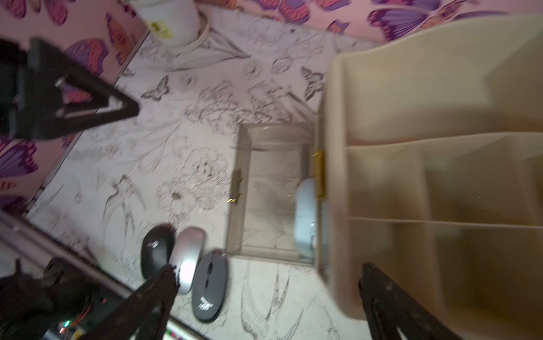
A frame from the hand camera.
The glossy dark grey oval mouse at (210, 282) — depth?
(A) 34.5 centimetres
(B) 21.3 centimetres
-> (A) 34.5 centimetres
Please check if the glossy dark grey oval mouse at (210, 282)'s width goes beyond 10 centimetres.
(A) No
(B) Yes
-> (A) No
